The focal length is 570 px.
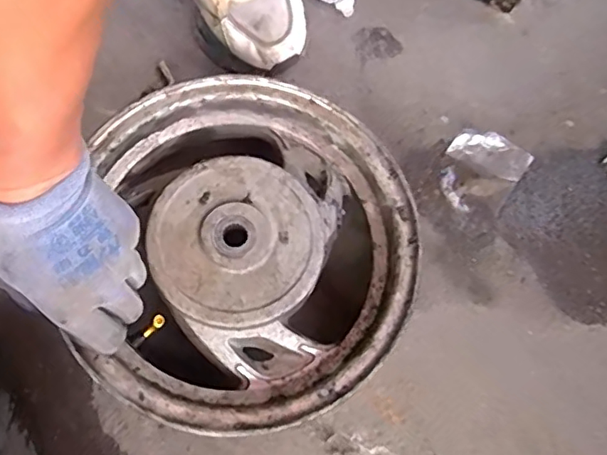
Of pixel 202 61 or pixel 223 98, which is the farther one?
pixel 202 61

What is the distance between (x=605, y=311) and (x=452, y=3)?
328mm

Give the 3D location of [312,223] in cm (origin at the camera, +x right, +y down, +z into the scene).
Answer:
(0.6, -0.3, 42.2)

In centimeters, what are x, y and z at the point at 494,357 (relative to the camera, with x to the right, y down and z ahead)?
(15.2, 10.4, 47.1)

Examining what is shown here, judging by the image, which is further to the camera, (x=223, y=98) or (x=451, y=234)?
(x=451, y=234)

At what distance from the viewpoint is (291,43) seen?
1.682 ft

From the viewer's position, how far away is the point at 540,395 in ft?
1.52

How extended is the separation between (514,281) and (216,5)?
35.5 cm

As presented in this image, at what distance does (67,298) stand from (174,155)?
172 mm

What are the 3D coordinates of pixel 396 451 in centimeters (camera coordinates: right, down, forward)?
(7.0, 17.2, 44.5)

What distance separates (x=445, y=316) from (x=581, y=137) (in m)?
0.21

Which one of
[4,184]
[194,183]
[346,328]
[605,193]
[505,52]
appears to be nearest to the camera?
[4,184]

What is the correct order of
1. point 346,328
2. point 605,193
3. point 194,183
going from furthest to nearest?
point 605,193 > point 346,328 > point 194,183

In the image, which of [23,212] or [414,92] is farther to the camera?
[414,92]

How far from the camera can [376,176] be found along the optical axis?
1.453 ft

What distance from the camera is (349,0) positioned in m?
0.57

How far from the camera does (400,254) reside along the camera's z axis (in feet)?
1.38

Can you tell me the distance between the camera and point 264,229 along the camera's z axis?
0.42 metres

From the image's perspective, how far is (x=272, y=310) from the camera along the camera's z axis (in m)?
0.40

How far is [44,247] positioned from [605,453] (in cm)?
42.8

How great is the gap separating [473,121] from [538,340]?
8.06 inches

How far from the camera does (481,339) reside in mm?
476

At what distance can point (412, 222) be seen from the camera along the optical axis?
42.7 cm
